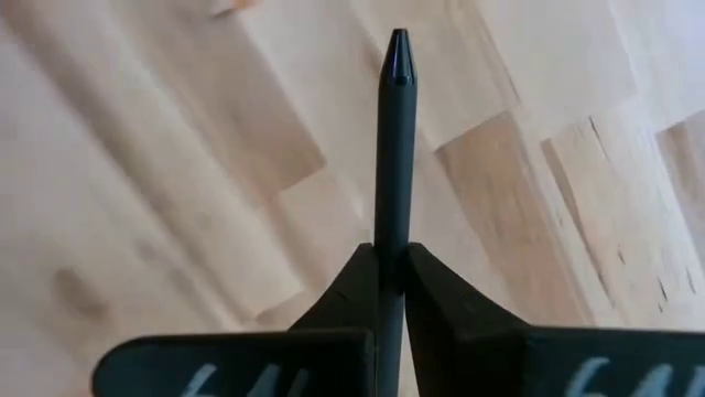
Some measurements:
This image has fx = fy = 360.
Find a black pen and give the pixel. x=396, y=143
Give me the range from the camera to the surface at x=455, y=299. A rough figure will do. 70 millimeters
